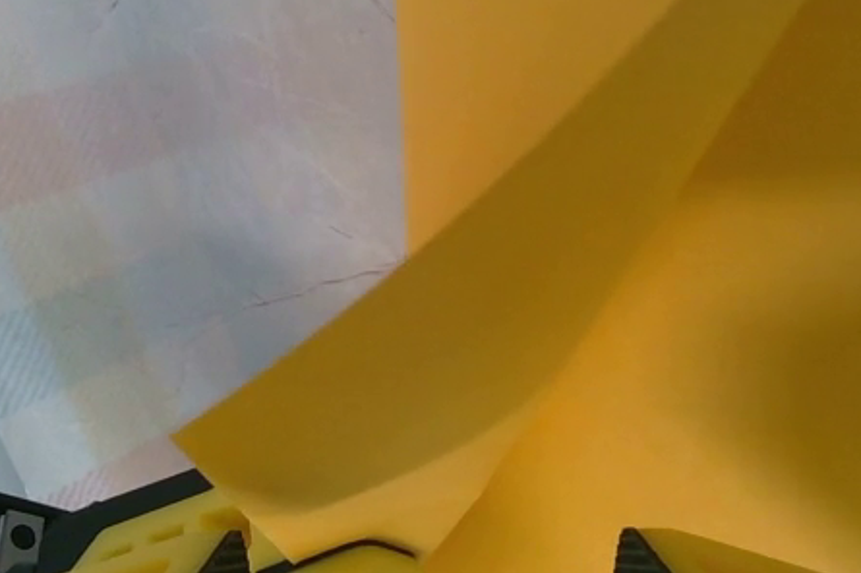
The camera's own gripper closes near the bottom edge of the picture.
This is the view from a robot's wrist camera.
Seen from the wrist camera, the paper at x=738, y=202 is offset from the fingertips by 3.6 centimeters to the right.
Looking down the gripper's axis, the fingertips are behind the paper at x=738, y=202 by 1.6 centimeters.
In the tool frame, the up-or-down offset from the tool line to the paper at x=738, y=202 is 4.2 centimeters up.
